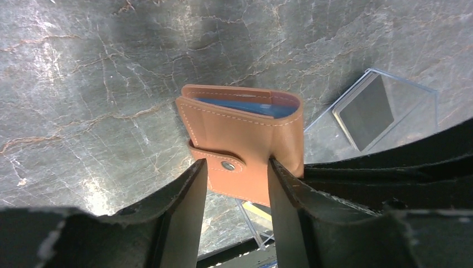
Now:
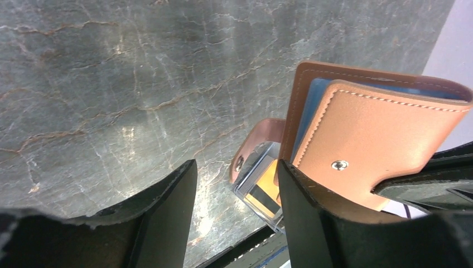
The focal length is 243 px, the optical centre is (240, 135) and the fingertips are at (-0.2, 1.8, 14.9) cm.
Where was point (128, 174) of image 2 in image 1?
[111, 174]
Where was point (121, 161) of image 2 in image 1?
[103, 163]
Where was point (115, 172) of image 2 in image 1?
[97, 172]
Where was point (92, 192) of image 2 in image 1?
[77, 188]
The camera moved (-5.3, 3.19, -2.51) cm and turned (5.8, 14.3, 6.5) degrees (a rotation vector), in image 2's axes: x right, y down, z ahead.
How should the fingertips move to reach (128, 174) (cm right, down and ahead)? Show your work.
Same point in image 1: (111, 174)
Lens distortion: small
Without the rotation = (111, 174) rotated by (-5.8, -14.3, -6.5) degrees = (22, 232)
Parallax in x = 22 − 128 = -106 px
Pixels from centre = 22 − 240 = -218 px
Depth = (focal length × move right − pixels from centre × move ahead) ÷ parallax = (243 × (-5.3) − (-218) × (-2.51)) ÷ (-106) = (-1287.9 − 547.18) ÷ (-106) = -1835.08 ÷ (-106) = 17.3 cm
Right of the camera = (x − centre x) × depth ÷ focal length = (128 − 240) × 17.3 ÷ 243 = -8.0 cm
Down from the camera = (y − centre y) × depth ÷ focal length = (174 − 135) × 17.3 ÷ 243 = 2.8 cm
Offset = (right, down, depth) − fingertips = (-8.0, 2.8, 17.3) − (-0.2, 1.8, 14.9) = (-7.8, 1.0, 2.4) cm
Between the fingers? no
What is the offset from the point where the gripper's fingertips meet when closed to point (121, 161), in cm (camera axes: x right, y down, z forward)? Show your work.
Same point in image 1: (103, 163)
Lens distortion: small
Without the rotation = (103, 163) rotated by (-5.8, -14.3, -6.5) degrees = (10, 220)
Parallax in x = 10 − 121 = -111 px
Pixels from centre = 10 − 240 = -230 px
Depth = (focal length × move right − pixels from centre × move ahead) ÷ parallax = (243 × (-5.3) − (-230) × (-2.51)) ÷ (-111) = (-1287.9 − 577.3) ÷ (-111) = -1865.2 ÷ (-111) = 16.8 cm
Right of the camera = (x − centre x) × depth ÷ focal length = (121 − 240) × 16.8 ÷ 243 = -8.2 cm
Down from the camera = (y − centre y) × depth ÷ focal length = (161 − 135) × 16.8 ÷ 243 = 1.8 cm
Offset = (right, down, depth) − fingertips = (-8.2, 1.8, 16.8) − (-0.2, 1.8, 14.9) = (-8.0, 0.0, 1.9) cm
Between the fingers? no
